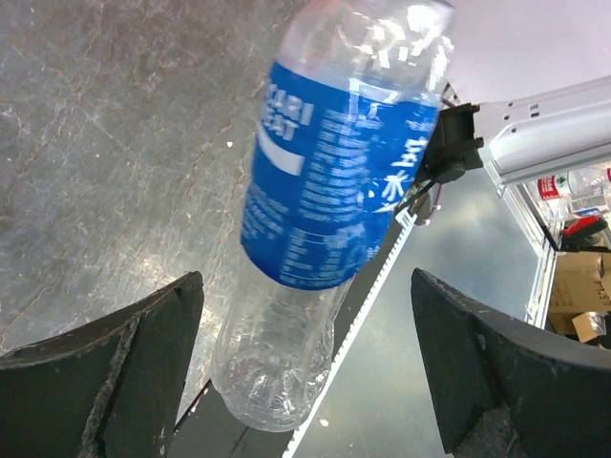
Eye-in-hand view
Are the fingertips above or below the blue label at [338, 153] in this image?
Below
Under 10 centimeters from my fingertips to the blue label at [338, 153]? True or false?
True
